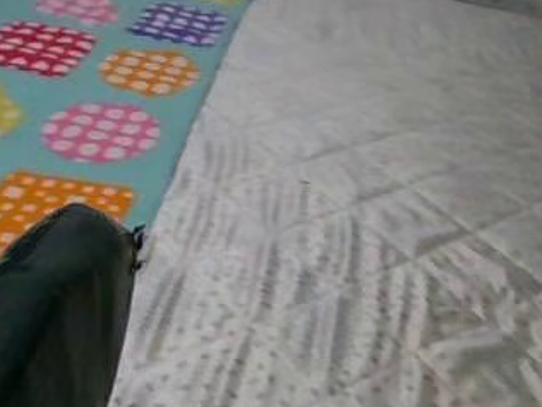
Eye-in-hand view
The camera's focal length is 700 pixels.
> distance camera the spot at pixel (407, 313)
24.4 in.
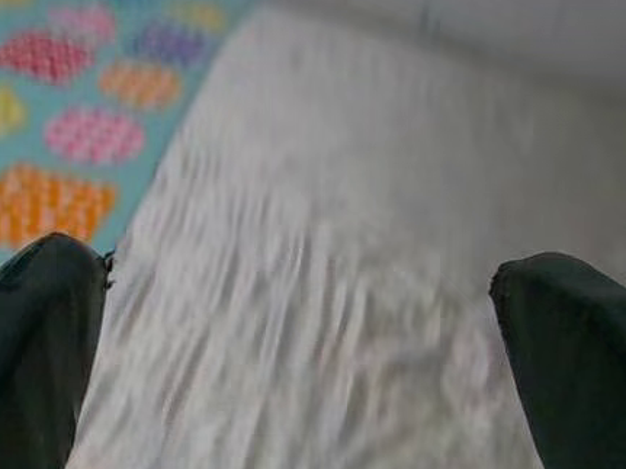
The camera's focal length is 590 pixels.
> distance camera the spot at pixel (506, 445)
21.7 in.
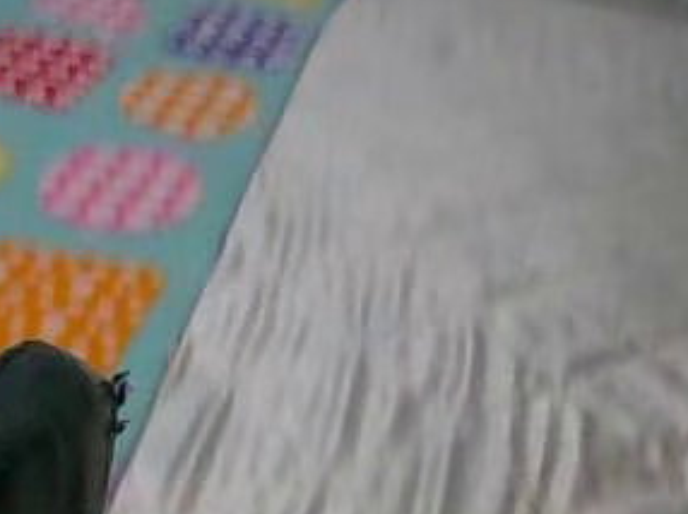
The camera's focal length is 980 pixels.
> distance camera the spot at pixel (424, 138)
37.3 in.
